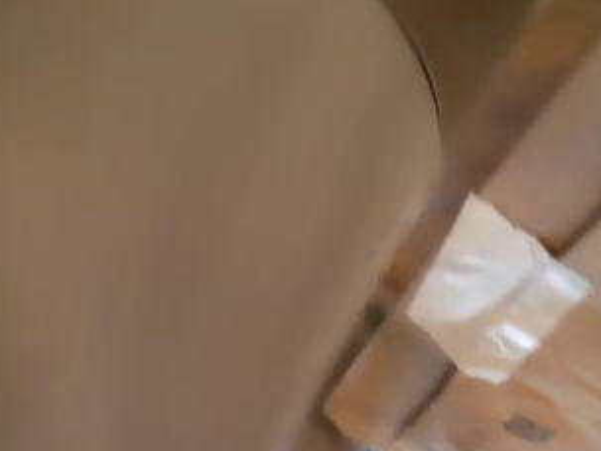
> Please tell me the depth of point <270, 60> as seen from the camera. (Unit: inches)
Approximately 6.7 inches
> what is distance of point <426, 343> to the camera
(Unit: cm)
Approximately 51.3 centimeters
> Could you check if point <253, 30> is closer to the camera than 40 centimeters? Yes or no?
Yes
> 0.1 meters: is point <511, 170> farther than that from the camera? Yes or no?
Yes
